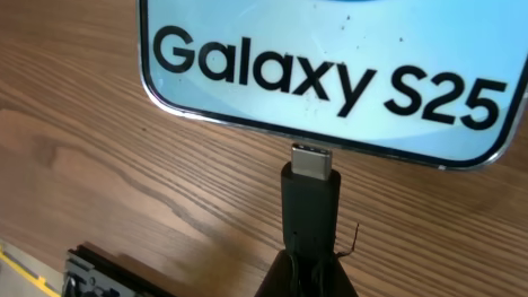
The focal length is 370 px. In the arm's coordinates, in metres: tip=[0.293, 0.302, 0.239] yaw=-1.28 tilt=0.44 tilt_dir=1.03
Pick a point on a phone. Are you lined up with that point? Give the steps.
Phone: pixel (350, 38)
Going straight down, the gripper lands at: (393, 144)
Offset right in the image ≈ 0.015 m (measured parallel to the ground, though from here the point appears left of the landing spot)
Offset up in the image ≈ 0.054 m
Image right, in the arm's axes = (cos(yaw), sin(yaw)) = (cos(-1.28), sin(-1.28)) = (0.287, -0.958)
Image up, in the arm's axes = (-sin(yaw), cos(yaw)) = (0.958, 0.287)
Move = offset right × image right + offset up × image up = 0.015 × (0.287, -0.958) + 0.054 × (0.958, 0.287) = (0.056, 0.001) m
Goal = tip + move = (0.293, 0.302) + (0.056, 0.001) = (0.349, 0.303) m
Distance to move = √(0.056² + 0.001²) = 0.056 m
Lined up (within 0.02 m)? 0.056 ≥ 0.02, so no
